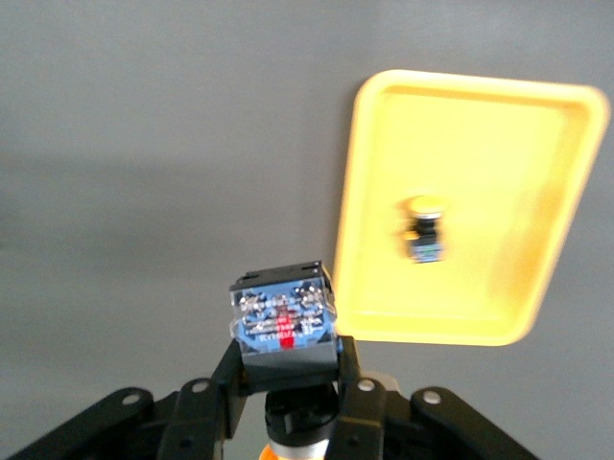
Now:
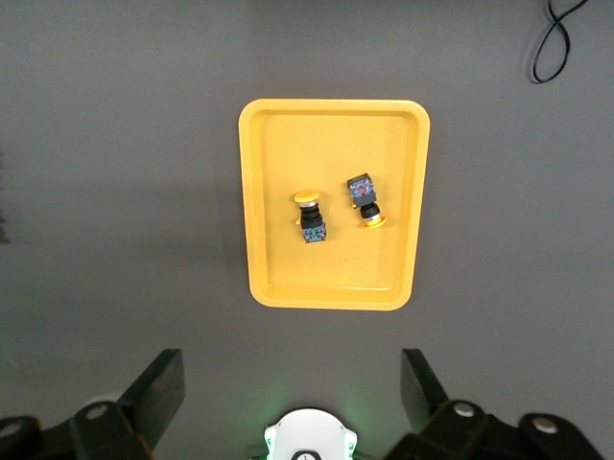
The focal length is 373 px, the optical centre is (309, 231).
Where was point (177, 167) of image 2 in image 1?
[252, 154]
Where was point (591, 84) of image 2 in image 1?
out of view
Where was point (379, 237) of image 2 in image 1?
[498, 257]
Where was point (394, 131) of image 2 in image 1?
[546, 126]
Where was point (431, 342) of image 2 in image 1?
[530, 380]
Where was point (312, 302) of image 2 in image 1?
[407, 334]
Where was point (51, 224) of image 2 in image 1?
[61, 223]
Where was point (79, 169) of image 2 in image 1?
[110, 149]
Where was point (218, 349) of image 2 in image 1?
hidden
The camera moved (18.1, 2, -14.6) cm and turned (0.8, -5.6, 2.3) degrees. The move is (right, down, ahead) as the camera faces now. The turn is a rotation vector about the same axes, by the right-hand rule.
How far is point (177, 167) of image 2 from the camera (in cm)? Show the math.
In image 1: (252, 154)
Lens distortion: small
Corrected for the turn = (252, 154) rotated by (-0.8, 5.6, -2.3) degrees = (286, 162)
Shift in x = 286 - 177 = 109 px
Pixels from centre = 286 - 309 = -23 px
Depth = (focal length * move right - pixels from centre * move ahead) / shift = (373 * 18.1 - (-23) * (-14.6)) / 109 = (6751.3 - 335.8) / 109 = 6415.5 / 109 = 58.9 cm
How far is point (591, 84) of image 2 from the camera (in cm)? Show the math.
In image 1: out of view, so can't triangulate
Depth by eye ≈ 50.3 cm
